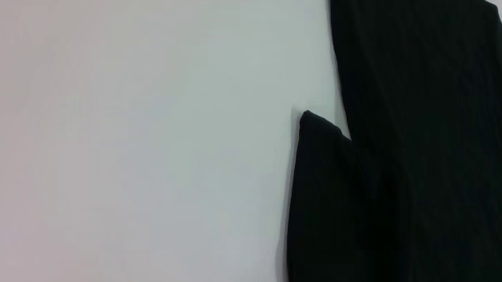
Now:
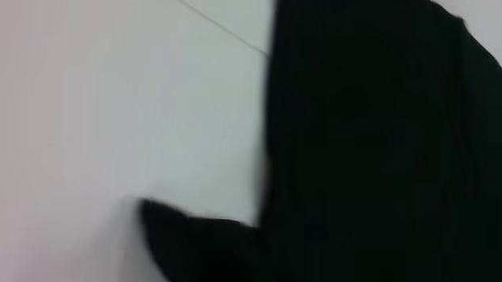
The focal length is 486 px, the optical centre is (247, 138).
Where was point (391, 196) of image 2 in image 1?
[440, 146]
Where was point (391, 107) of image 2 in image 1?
[437, 67]
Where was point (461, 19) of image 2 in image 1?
[496, 7]
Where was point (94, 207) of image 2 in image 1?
[180, 81]
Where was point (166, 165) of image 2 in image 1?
[243, 62]
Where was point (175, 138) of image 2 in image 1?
[250, 40]
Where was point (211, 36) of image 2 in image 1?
out of view
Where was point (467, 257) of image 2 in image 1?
out of view
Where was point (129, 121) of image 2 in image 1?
[209, 12]
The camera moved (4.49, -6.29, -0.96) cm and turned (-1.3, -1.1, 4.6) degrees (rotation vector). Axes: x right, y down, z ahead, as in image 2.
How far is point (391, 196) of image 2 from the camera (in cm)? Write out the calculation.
Match in image 1: (440, 146)
Lens distortion: small
Without the rotation = (440, 146) rotated by (1.3, 1.1, -4.6) degrees = (451, 119)
Parallax in y = 119 - 196 = -77 px
Pixels from centre = 119 - 138 = -19 px
Depth = (focal length * move down - pixels from centre * move ahead) / parallax = (486 * (-6.29) - (-19) * (-0.96)) / (-77) = (-3056.94 - 18.24) / (-77) = -3075.18 / (-77) = 39.9 cm
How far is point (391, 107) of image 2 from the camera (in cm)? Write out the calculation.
Match in image 1: (437, 67)
Lens distortion: small
Without the rotation = (437, 67) rotated by (1.3, 1.1, -4.6) degrees = (442, 40)
Parallax in y = 40 - 107 = -67 px
Pixels from centre = 40 - 138 = -98 px
Depth = (focal length * move down - pixels from centre * move ahead) / parallax = (486 * (-6.29) - (-98) * (-0.96)) / (-67) = (-3056.94 - 94.08) / (-67) = -3151.02 / (-67) = 47.0 cm
